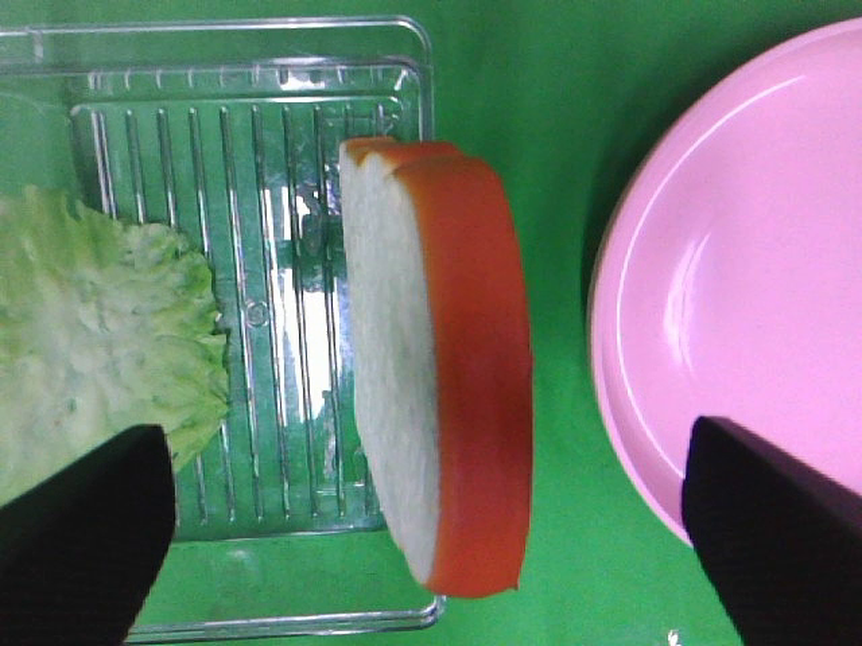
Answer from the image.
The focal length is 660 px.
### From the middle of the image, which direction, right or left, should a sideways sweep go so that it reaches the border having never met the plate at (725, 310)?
left

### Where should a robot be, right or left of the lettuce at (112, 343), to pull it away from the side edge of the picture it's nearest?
right

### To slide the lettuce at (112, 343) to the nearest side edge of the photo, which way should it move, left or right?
left

